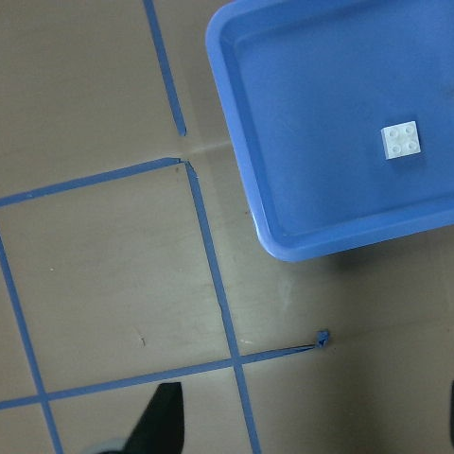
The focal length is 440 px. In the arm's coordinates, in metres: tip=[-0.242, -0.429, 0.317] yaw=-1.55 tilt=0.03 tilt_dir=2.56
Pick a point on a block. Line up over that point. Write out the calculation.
Block: pixel (401, 141)
Going straight down, the gripper lands at: (302, 246)
Gap right in the image ≈ 0.101 m
Gap up in the image ≈ 0.107 m
Image right, in the arm's axes = (cos(yaw), sin(yaw)) = (cos(-1.55), sin(-1.55)) = (0.021, -1.000)
Image up, in the arm's axes = (-sin(yaw), cos(yaw)) = (1.000, 0.021)
Move = gap right × image right + gap up × image up = 0.101 × (0.021, -1.000) + 0.107 × (1.000, 0.021) = (0.109, -0.099) m
New position = tip + move = (-0.242, -0.429) + (0.109, -0.099) = (-0.133, -0.528) m
Distance to move = √(0.109² + (-0.099)²) = 0.147 m
Lined up already (within 0.02 m)? 0.147 ≥ 0.02, so no
